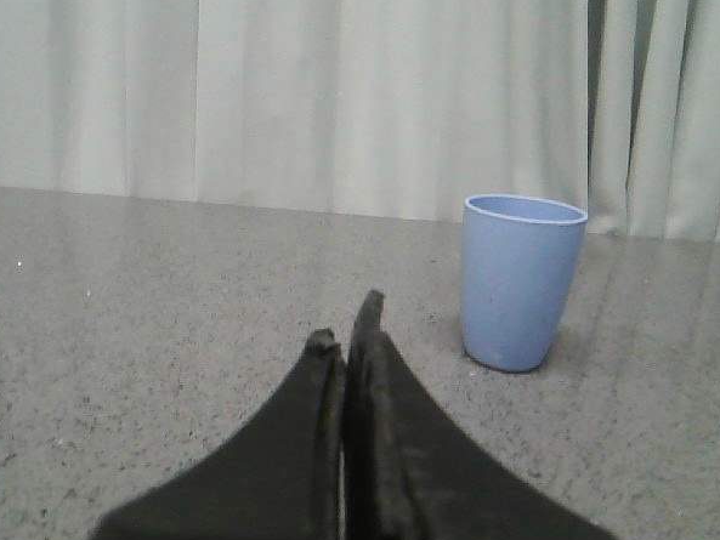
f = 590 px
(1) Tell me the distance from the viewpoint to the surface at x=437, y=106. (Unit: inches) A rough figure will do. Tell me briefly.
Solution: The camera is 30 inches from the surface at x=437, y=106.
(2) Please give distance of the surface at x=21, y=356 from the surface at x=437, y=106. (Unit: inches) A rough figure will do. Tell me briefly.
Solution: Estimated: 22 inches.
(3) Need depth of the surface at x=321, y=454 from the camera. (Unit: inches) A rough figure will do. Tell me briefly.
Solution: The depth is 3 inches.
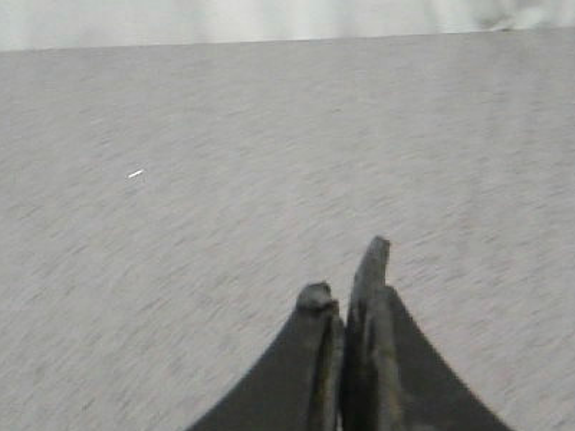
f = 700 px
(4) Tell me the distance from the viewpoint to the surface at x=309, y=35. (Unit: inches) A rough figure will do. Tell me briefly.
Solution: The camera is 30 inches from the surface at x=309, y=35.
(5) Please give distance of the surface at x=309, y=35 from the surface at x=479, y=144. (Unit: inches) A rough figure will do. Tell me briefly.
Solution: Estimated: 12 inches.
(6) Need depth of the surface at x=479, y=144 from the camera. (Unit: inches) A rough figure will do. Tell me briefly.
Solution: The depth is 21 inches.
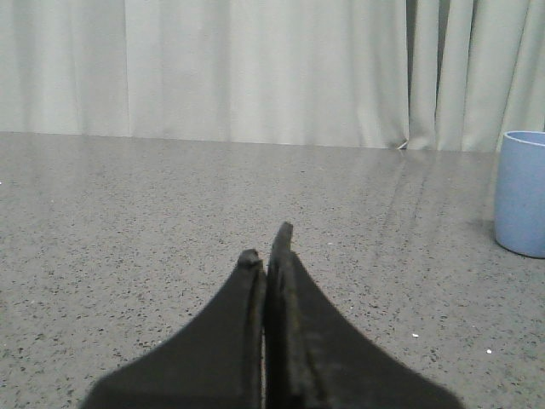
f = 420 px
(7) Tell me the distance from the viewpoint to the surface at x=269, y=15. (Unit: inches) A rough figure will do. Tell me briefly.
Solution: The camera is 28 inches from the surface at x=269, y=15.
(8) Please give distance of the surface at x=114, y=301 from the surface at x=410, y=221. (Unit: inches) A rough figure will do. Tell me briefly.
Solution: Estimated: 12 inches.
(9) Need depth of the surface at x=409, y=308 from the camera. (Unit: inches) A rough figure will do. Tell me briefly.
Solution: The depth is 12 inches.
